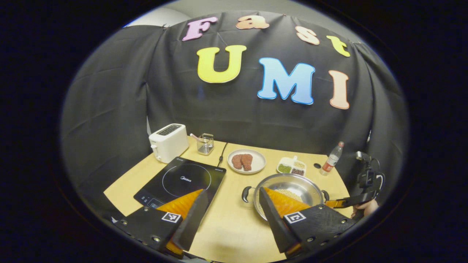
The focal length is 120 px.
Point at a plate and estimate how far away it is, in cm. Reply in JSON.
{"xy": [259, 161], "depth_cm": 65.4}
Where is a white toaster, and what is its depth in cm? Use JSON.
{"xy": [168, 140], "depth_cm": 54.2}
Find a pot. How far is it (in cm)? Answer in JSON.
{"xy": [290, 182], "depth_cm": 43.9}
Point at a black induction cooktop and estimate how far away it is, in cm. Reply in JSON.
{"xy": [187, 175], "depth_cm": 45.3}
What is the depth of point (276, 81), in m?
0.629
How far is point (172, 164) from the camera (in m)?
0.513
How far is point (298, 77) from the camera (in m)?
0.579
